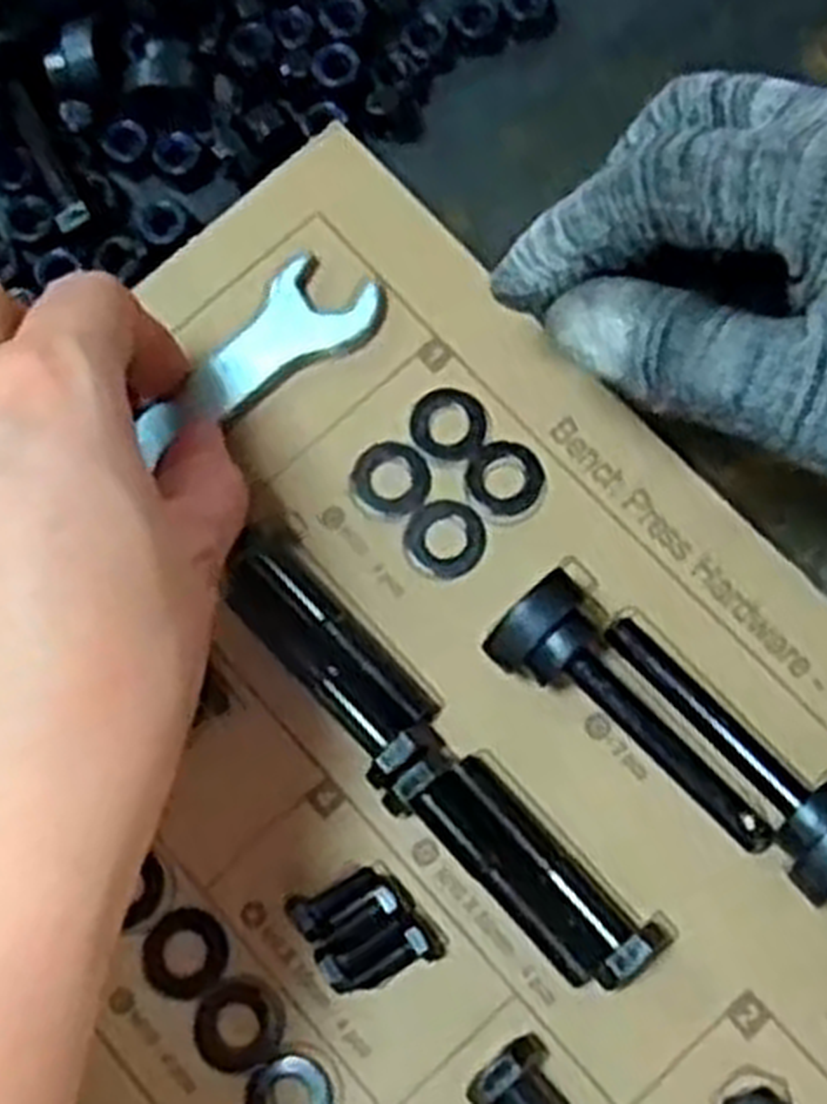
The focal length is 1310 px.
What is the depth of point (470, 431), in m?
0.328
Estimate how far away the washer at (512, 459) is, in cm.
32.7
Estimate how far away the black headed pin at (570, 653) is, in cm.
30.1
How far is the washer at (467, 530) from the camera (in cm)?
32.4
